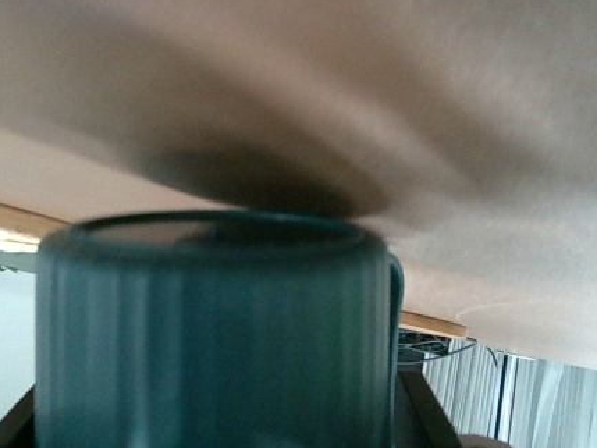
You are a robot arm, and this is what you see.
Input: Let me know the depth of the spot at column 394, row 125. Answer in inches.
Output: approx. 3.1 in
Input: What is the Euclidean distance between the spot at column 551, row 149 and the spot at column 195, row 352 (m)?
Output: approx. 0.062 m
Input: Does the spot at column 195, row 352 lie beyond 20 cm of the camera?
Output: no
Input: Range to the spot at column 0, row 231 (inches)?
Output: approx. 12.9 in
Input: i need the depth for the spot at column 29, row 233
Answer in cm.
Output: approx. 33.5 cm
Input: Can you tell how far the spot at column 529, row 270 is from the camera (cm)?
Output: approx. 16.2 cm
